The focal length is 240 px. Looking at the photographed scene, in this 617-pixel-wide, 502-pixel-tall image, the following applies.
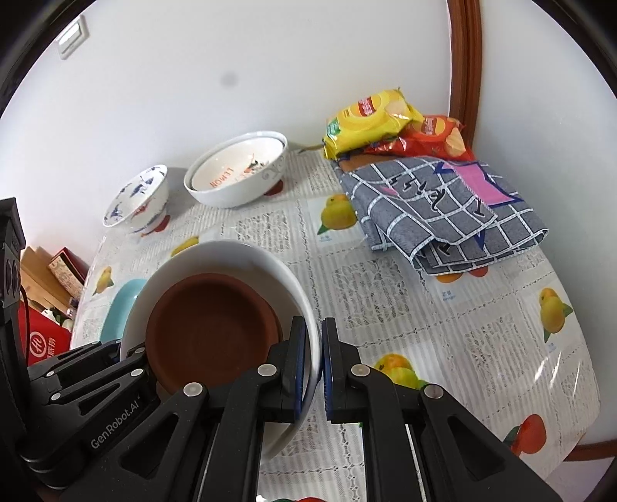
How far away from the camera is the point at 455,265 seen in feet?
0.796

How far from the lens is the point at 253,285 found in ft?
0.435

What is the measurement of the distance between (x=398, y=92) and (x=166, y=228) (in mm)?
504

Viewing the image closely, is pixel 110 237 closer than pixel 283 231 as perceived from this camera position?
No

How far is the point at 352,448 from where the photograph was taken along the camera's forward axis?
0.553 ft

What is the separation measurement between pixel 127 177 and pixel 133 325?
0.529m

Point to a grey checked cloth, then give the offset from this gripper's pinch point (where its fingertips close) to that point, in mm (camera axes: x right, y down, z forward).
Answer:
(444,209), offset (172, -108, 147)

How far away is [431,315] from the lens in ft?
0.757

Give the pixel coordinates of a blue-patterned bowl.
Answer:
(139, 201)

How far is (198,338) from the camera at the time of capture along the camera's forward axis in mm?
114

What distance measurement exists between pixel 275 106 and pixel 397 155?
263 mm

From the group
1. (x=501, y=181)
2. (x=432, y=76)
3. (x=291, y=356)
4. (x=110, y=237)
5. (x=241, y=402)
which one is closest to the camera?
(x=241, y=402)

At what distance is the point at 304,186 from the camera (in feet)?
1.272

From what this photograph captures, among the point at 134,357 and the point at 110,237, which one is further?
the point at 110,237

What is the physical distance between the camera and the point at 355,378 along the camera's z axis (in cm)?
7.3

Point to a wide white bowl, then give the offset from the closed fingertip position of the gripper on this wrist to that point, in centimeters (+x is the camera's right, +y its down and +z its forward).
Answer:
(239,251), offset (-4.2, -4.3, -0.1)

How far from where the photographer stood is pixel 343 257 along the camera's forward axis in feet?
0.958

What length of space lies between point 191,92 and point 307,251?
40.1 cm

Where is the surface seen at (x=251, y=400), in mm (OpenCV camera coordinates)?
(-19, 42, 63)

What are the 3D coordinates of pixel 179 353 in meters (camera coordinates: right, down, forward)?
(-0.072, 0.048, 0.106)
